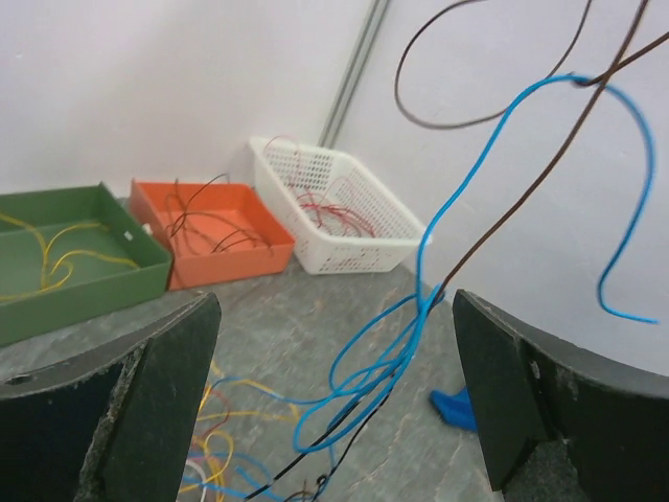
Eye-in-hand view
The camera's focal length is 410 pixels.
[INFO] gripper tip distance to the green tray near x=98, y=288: 15.5 inches
